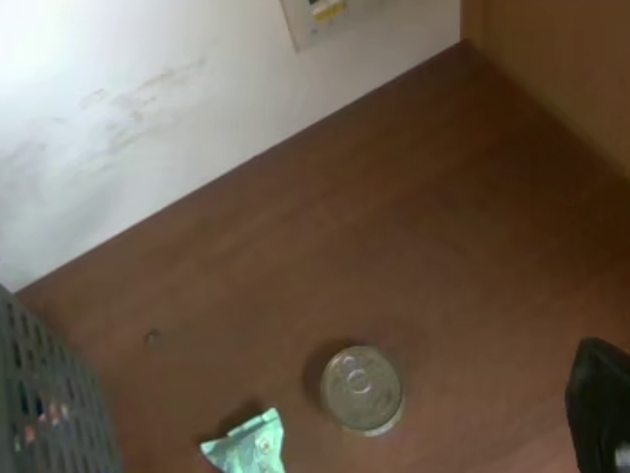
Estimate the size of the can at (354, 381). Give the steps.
Actual size ≈ 7.7 cm
Endpoints: (332, 359), (396, 423)
Apparent size = √((396 - 332)² + (423 - 359)²) = 91 px
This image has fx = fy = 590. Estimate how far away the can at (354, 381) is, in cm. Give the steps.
Depth = focal length · actual size / apparent size = 590 · 7.7 / 91 = 49.9 cm
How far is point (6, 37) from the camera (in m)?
0.49
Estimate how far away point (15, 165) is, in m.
0.59
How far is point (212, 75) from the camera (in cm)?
62.0
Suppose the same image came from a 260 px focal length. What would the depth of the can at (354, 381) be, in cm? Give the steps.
Depth = focal length · actual size / apparent size = 260 · 7.7 / 91 = 22.0 cm
